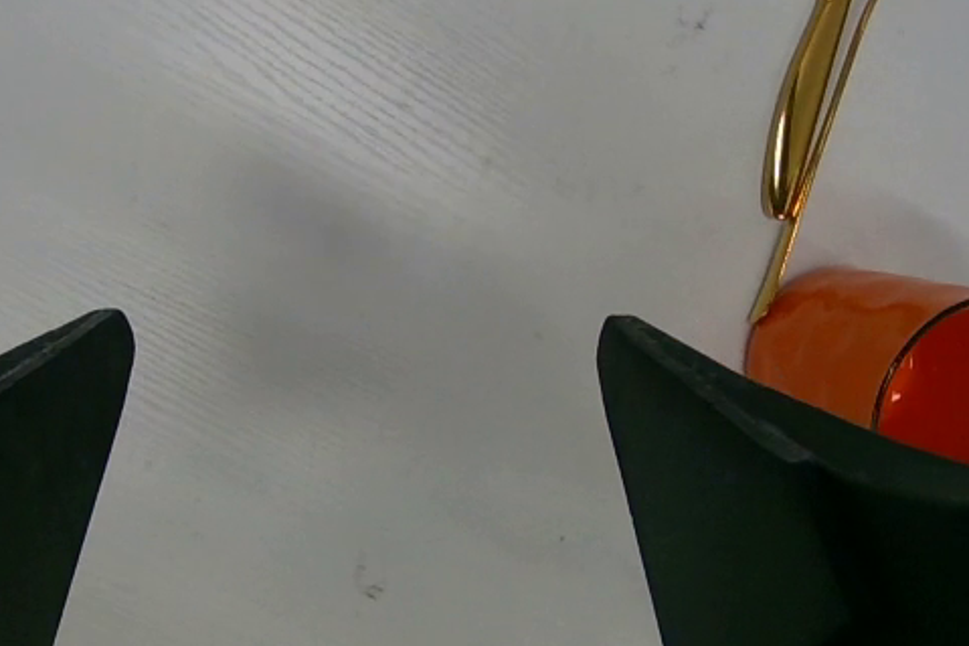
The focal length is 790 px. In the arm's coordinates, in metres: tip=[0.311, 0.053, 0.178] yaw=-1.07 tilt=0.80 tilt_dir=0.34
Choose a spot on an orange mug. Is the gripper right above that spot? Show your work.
Orange mug: at (939, 367)
Where the gripper would land: (312, 237)
Offset right in the image ≈ 0.270 m
Offset up in the image ≈ -0.057 m
Image right, in the arm's axes = (cos(yaw), sin(yaw)) = (cos(-1.07), sin(-1.07)) = (0.480, -0.877)
Image up, in the arm's axes = (-sin(yaw), cos(yaw)) = (0.877, 0.480)
Move = offset right × image right + offset up × image up = 0.270 × (0.480, -0.877) + (-0.057) × (0.877, 0.480) = (0.080, -0.264) m
New position = tip + move = (0.311, 0.053) + (0.080, -0.264) = (0.391, -0.211) m
Length of the move = √(0.080² + (-0.264)²) = 0.276 m
Lined up (within 0.02 m)? 0.276 ≥ 0.02, so no
